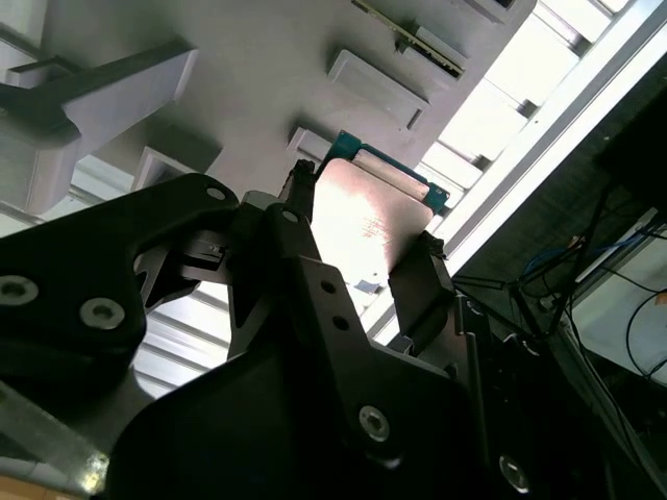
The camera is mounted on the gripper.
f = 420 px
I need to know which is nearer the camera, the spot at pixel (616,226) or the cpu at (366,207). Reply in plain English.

Between the spot at pixel (616,226) and the cpu at (366,207), the one closer to the camera is the cpu at (366,207).

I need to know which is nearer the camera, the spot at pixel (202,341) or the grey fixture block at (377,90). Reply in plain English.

Between the spot at pixel (202,341) and the grey fixture block at (377,90), the one closer to the camera is the grey fixture block at (377,90).

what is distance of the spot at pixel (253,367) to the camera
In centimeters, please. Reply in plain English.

From the lens, the spot at pixel (253,367) is about 7.2 cm away.

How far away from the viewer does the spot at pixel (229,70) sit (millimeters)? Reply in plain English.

From where the picture was taken, the spot at pixel (229,70) is about 230 mm away.

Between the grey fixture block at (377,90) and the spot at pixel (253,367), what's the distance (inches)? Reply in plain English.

In the real scene, the grey fixture block at (377,90) and the spot at pixel (253,367) are separated by 7.4 in, point to point.

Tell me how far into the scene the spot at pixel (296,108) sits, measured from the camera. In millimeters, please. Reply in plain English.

The distance between the lens and the spot at pixel (296,108) is 240 mm.

